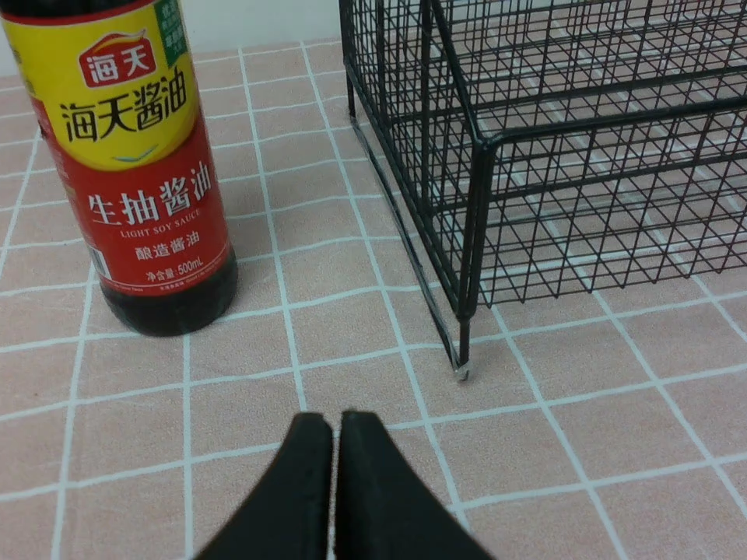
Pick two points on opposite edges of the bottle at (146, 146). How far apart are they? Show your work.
Actual size: about 6.6 cm
Edge pixels: (60, 177), (205, 125)
Size in pixels = sqrt((205 - 60)^2 + (177 - 125)^2) = 154 px
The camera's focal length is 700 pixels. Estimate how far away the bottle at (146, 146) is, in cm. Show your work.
Depth = focal length * actual size / size in pixels = 700 * 6.6 / 154 = 30.0 cm
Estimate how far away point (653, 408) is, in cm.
31.9
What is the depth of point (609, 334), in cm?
35.3
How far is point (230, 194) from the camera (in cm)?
46.4
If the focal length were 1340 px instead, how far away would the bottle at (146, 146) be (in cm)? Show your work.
Depth = focal length * actual size / size in pixels = 1340 * 6.6 / 154 = 57.4 cm
